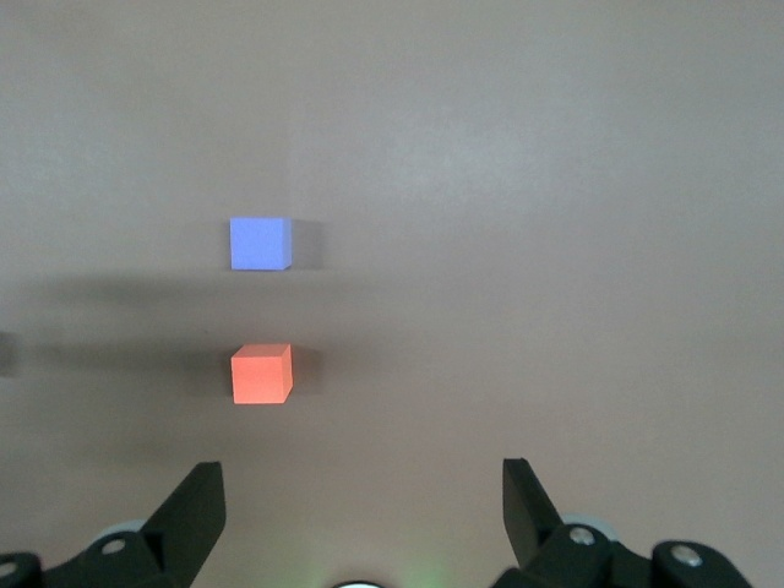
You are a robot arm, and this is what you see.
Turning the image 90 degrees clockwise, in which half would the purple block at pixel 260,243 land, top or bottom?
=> Top
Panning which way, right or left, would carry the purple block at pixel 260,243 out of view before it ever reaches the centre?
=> Right
